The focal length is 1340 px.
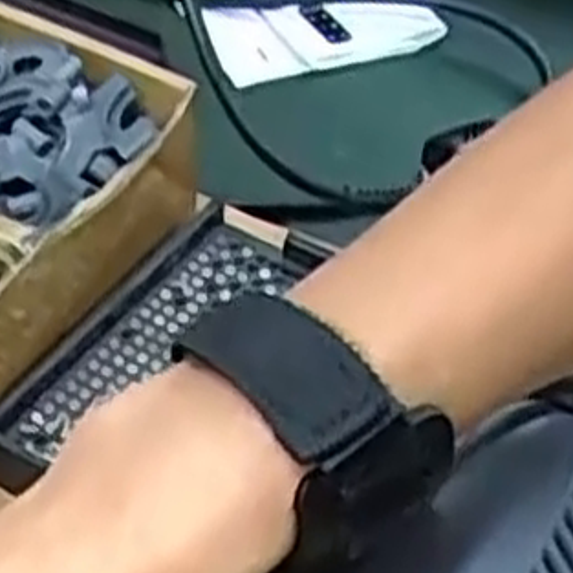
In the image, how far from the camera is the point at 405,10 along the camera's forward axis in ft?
2.12

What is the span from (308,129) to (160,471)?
0.34 m

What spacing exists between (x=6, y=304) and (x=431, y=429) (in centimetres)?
21.9

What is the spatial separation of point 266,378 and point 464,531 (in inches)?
4.02

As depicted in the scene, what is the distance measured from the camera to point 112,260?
48.4 cm

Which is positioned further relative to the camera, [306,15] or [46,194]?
[306,15]

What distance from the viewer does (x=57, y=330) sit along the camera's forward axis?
454 millimetres

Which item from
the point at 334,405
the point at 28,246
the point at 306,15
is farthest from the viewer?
the point at 306,15

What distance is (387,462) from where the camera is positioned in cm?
25.4

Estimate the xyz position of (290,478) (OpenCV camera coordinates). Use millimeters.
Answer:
(1, 35, 249)

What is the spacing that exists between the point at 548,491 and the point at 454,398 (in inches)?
3.55

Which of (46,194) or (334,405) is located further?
(46,194)

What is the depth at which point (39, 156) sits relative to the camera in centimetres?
44.9

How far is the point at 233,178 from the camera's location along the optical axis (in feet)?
1.69

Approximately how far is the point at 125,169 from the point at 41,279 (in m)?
0.05

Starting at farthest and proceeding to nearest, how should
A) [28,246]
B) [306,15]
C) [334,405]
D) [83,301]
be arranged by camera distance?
1. [306,15]
2. [83,301]
3. [28,246]
4. [334,405]

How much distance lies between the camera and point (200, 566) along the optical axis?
0.796 ft

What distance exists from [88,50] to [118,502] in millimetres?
270

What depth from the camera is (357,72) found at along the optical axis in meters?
0.62

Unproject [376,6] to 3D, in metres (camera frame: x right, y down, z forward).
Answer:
(0.043, -0.135, 0.642)

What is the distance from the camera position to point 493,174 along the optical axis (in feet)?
0.97

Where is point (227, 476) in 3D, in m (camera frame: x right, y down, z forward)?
(-0.011, 0.035, 0.247)
